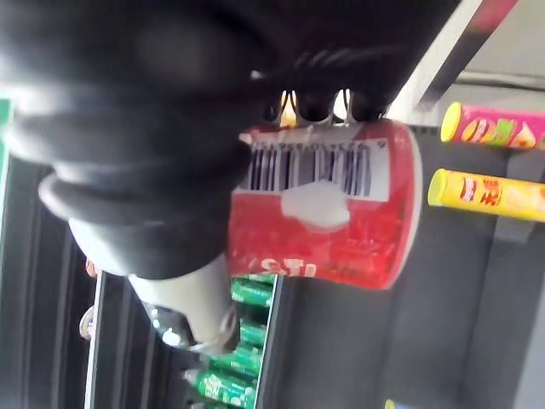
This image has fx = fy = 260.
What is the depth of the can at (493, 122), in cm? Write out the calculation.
Actual size ≈ 5.2 cm
Opposite edges: (492, 145), (495, 109)
Size in the image = √((495 − 492)² + (145 − 109)²) = 36 px
Distance from the camera = focal length × actual size ÷ size in the image = 260 × 5.2 ÷ 36 = 37.6 cm
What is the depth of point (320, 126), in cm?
9.6
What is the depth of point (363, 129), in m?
0.089
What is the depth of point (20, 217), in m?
0.763
